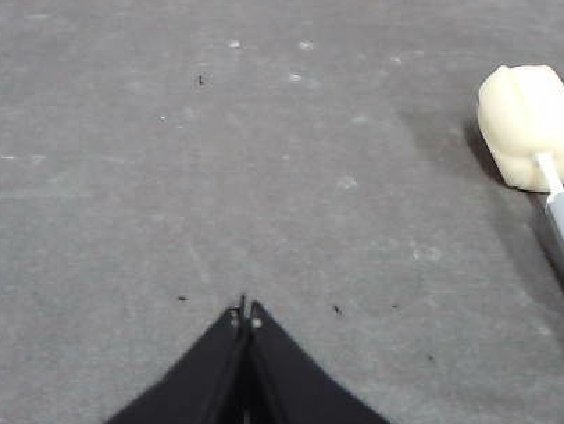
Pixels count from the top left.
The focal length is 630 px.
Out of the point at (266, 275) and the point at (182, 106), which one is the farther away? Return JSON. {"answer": "point at (182, 106)"}
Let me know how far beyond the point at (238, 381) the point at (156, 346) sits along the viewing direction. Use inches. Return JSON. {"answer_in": 6.1}
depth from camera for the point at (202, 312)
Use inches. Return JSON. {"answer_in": 11.2}
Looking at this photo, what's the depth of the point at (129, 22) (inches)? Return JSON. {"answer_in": 22.6}
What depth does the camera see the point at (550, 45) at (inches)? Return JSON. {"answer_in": 23.6}
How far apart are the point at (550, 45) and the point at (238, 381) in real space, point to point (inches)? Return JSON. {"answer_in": 22.9}
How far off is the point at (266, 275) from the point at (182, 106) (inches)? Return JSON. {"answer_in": 7.4}
